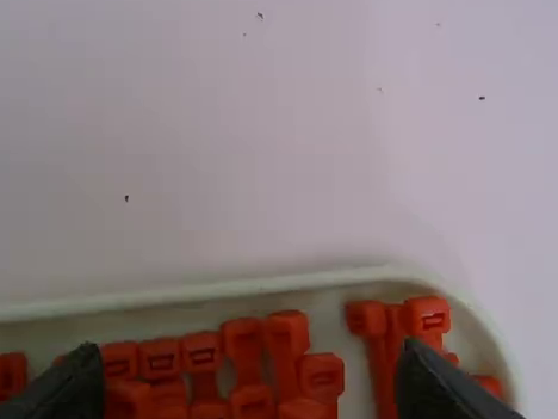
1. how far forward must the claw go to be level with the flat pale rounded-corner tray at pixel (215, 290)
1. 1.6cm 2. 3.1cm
1.
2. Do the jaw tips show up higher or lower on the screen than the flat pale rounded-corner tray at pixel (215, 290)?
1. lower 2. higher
1.
